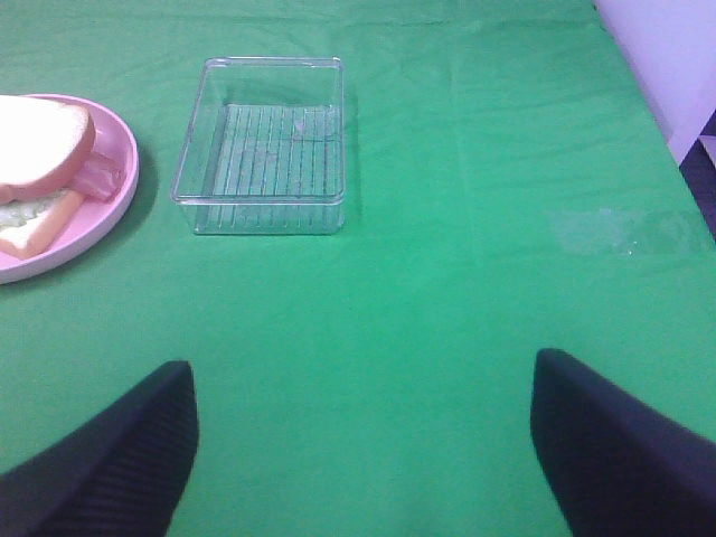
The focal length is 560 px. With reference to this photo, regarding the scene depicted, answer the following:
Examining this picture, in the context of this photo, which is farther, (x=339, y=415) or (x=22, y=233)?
(x=22, y=233)

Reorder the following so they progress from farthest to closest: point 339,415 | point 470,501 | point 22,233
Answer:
point 22,233 > point 339,415 > point 470,501

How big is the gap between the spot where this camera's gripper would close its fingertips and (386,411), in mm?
255

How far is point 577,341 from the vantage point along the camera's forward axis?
1.316ft

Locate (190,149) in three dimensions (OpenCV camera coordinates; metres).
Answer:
(-0.141, -0.084, 0.474)

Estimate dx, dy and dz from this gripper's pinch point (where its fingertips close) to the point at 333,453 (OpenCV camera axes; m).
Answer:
(-0.015, 0.095, 0.226)

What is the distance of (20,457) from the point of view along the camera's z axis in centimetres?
34.0

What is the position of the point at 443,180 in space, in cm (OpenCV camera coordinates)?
(7.7, -6.1, 50.3)

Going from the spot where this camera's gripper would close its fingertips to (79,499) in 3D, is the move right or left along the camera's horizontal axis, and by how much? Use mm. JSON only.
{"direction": "left", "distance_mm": 36}

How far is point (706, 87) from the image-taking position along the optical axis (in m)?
0.558

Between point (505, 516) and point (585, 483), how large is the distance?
0.852ft

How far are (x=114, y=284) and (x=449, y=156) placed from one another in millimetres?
309

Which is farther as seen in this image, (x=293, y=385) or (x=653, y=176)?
(x=653, y=176)

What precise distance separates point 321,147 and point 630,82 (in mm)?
349

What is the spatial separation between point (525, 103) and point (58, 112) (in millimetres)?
435

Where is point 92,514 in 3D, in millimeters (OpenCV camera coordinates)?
(-35, 35, 75)

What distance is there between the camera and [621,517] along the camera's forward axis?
8.6 cm

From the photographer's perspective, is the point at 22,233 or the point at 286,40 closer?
the point at 22,233

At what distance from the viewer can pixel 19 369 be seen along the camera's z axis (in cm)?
37.5

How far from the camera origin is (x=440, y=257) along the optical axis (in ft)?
1.465

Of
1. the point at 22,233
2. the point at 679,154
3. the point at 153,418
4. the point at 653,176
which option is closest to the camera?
the point at 153,418

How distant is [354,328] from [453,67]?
35.1cm

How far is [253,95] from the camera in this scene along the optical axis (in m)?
0.574

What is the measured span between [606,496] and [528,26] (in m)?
0.680

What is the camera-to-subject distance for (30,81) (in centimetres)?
57.6

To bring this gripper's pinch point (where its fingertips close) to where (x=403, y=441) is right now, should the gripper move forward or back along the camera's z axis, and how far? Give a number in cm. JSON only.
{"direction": "forward", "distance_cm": 23.2}

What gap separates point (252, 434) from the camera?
352 mm
